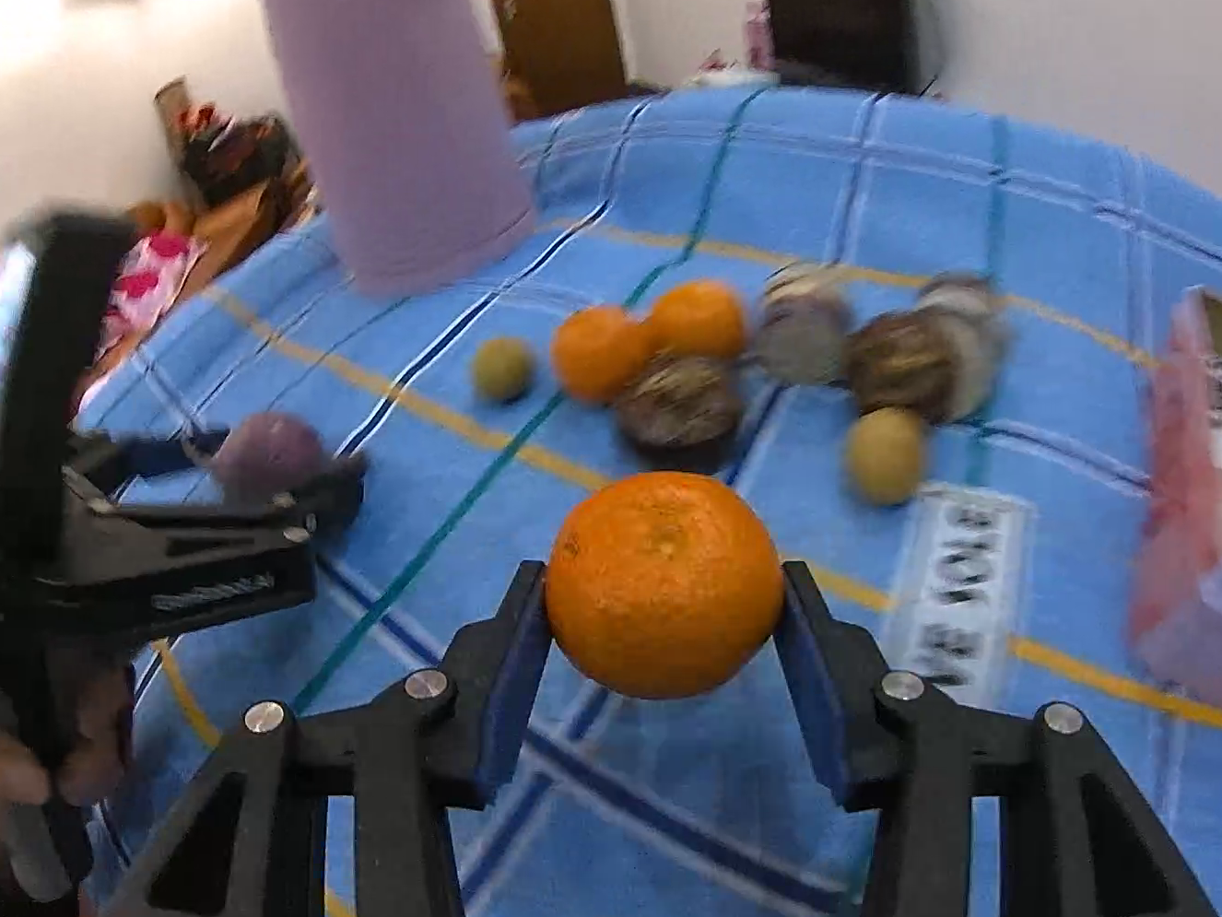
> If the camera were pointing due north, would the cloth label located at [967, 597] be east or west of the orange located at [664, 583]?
East
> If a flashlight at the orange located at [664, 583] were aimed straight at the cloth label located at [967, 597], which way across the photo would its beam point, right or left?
Right
